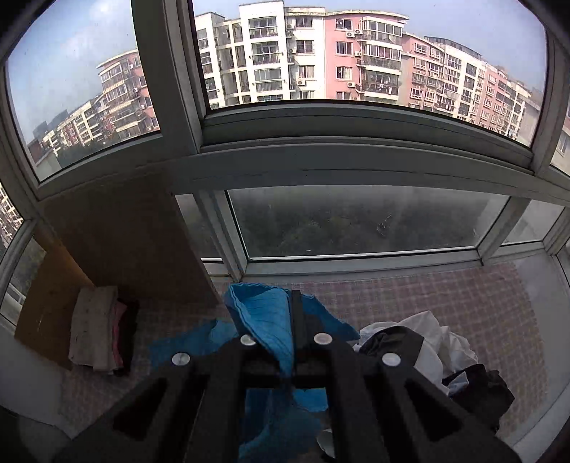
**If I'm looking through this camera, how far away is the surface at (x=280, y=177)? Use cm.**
About 36.7 cm

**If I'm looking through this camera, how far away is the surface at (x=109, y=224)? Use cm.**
About 39.1 cm

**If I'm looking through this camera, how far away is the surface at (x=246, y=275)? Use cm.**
About 65.2 cm

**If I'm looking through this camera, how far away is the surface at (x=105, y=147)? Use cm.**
About 33.6 cm

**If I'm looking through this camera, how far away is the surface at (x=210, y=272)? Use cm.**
About 65.9 cm

